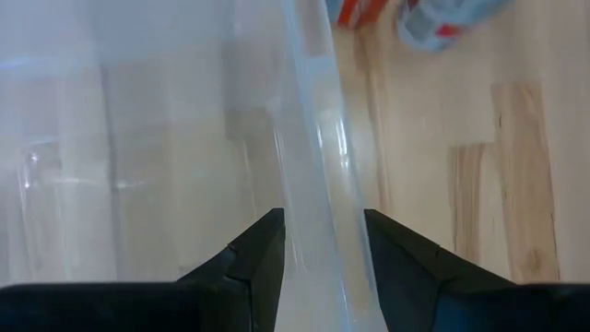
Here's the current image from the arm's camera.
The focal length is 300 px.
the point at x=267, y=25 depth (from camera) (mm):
243
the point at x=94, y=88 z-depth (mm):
238
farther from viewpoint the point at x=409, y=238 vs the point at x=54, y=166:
point at x=54, y=166
